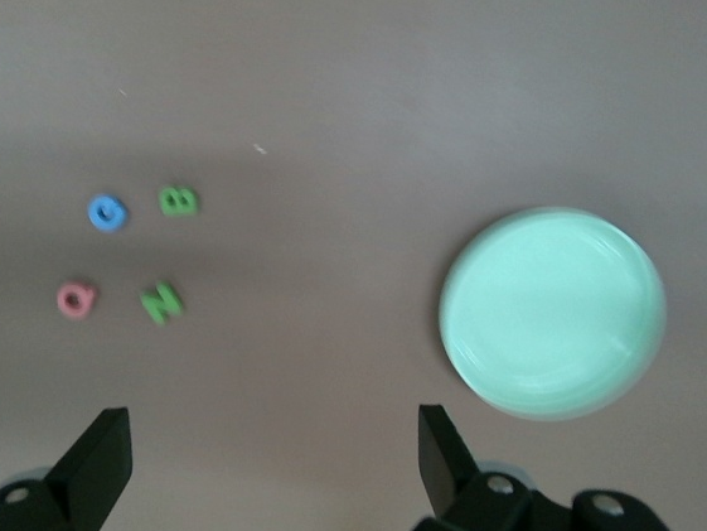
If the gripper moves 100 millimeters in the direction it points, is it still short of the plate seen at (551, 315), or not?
Yes
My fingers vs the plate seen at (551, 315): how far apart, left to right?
Laterally, the plate seen at (551, 315) lies away from the gripper tips by 25 centimeters right.
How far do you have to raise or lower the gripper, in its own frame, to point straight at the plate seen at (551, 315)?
The up/down move of the end effector in its own frame that lines it up with the plate seen at (551, 315) is 5 centimeters down.
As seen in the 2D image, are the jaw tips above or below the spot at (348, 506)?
In the 2D image, the jaw tips are above the spot at (348, 506).
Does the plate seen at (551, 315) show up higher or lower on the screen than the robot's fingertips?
In the picture, the plate seen at (551, 315) appears higher than the robot's fingertips.
